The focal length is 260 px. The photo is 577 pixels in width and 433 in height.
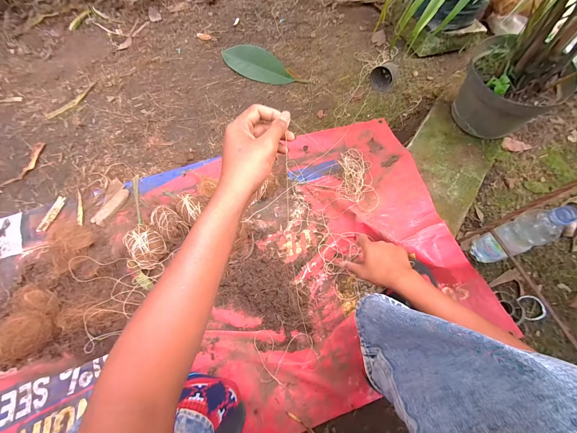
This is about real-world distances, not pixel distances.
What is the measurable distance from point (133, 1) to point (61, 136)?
672mm

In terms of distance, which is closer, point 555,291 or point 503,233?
point 503,233

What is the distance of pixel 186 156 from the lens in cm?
80.1

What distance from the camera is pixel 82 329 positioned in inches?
23.97

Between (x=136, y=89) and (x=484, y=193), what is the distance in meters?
1.156

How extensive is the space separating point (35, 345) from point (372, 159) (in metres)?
0.914

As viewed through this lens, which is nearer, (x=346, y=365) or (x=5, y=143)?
(x=346, y=365)

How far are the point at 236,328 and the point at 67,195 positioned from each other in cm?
61.3

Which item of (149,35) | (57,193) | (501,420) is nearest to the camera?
(501,420)

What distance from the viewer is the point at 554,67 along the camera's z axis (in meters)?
0.557

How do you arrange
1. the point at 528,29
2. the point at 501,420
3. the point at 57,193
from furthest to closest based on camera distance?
the point at 57,193
the point at 528,29
the point at 501,420

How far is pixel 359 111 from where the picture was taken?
2.820 feet

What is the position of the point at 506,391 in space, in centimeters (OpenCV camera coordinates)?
(15.9, 12.8, 19.3)

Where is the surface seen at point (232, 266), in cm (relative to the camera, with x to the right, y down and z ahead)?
(-14.1, 12.7, 66.7)

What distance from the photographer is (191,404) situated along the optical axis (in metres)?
0.455

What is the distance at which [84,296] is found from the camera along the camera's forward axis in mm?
632

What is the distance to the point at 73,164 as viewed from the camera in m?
0.792

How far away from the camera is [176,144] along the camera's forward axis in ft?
2.712

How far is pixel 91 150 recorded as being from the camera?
817 mm

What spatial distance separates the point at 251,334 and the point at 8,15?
61.11 inches

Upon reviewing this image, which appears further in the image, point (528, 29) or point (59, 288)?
point (59, 288)

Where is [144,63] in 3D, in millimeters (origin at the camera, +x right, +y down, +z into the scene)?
(-521, -551, 956)

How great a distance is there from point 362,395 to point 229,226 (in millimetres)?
513
